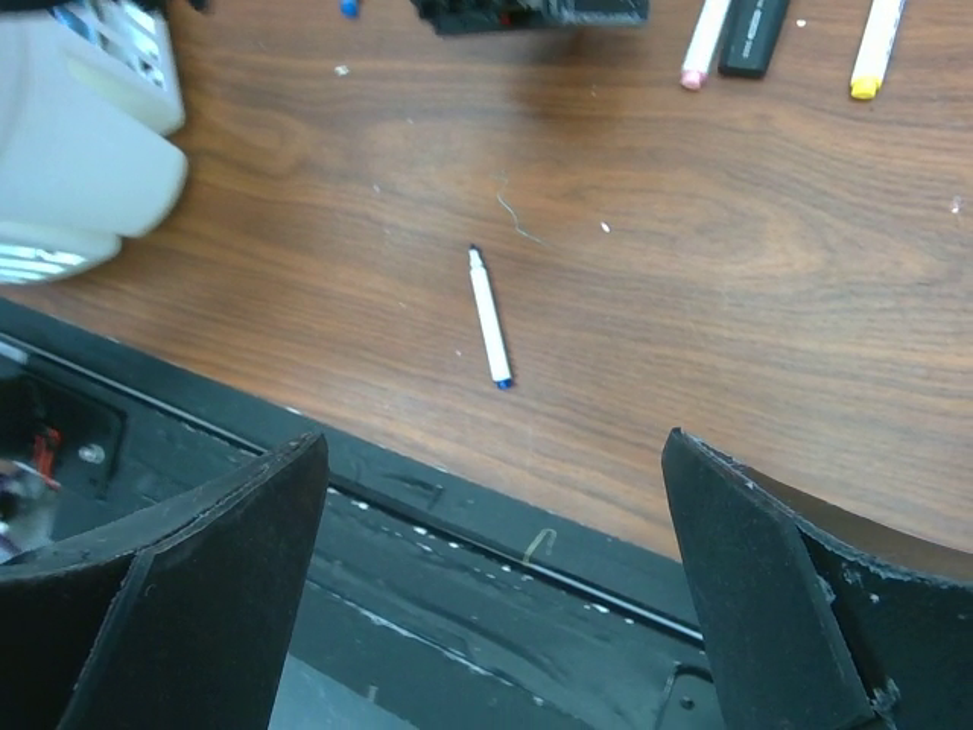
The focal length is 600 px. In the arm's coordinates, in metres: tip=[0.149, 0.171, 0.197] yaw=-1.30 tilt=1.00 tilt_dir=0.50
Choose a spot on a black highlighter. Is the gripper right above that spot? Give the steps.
Black highlighter: at (762, 34)
Where the gripper would land: (613, 435)
Offset right in the image ≈ 0.081 m
Offset up in the image ≈ 0.200 m
Image right, in the arm's axes = (cos(yaw), sin(yaw)) = (cos(-1.30), sin(-1.30)) = (0.267, -0.964)
Image up, in the arm's axes = (-sin(yaw), cos(yaw)) = (0.964, 0.267)
Move = offset right · image right + offset up · image up = 0.081 · (0.267, -0.964) + 0.200 · (0.964, 0.267) = (0.214, -0.025) m
New position = tip + move = (0.149, 0.171) + (0.214, -0.025) = (0.363, 0.146) m
Distance to move = √(0.214² + (-0.025)²) = 0.215 m
Lined up (within 0.02 m)? 0.215 ≥ 0.02, so no
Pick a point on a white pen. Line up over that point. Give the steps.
White pen: at (497, 361)
Where the gripper would land: (613, 435)
Offset right in the image ≈ -0.064 m
Offset up in the image ≈ 0.043 m
Image right, in the arm's axes = (cos(yaw), sin(yaw)) = (cos(-1.30), sin(-1.30)) = (0.267, -0.964)
Image up, in the arm's axes = (-sin(yaw), cos(yaw)) = (0.964, 0.267)
Move = offset right · image right + offset up · image up = -0.064 · (0.267, -0.964) + 0.043 · (0.964, 0.267) = (0.024, 0.073) m
New position = tip + move = (0.149, 0.171) + (0.024, 0.073) = (0.173, 0.244) m
Distance to move = √(0.024² + 0.073²) = 0.077 m
Already lined up (within 0.02 m)? 0.077 ≥ 0.02, so no
